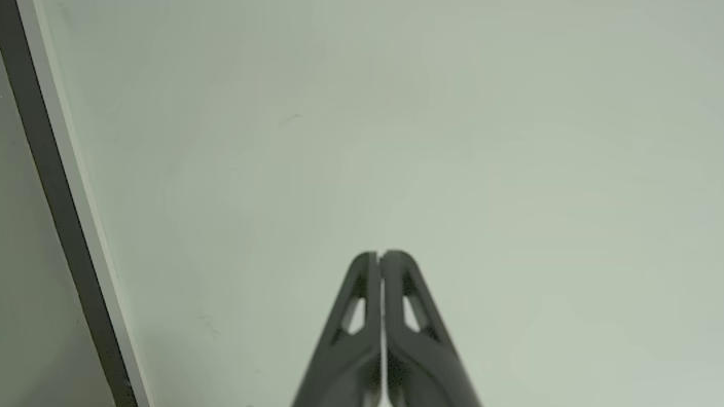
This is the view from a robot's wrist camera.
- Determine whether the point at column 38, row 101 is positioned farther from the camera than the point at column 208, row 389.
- No
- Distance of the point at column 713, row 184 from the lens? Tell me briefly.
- Roughly 689 mm.
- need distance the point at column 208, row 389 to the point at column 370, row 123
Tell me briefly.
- My estimate is 578 mm.
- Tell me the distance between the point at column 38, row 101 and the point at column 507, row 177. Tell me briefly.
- 642 mm or so.
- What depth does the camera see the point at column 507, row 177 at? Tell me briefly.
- Approximately 701 mm.
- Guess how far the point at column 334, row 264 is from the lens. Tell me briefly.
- Around 773 mm.
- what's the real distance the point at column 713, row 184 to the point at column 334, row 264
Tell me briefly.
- Best guess: 553 mm.
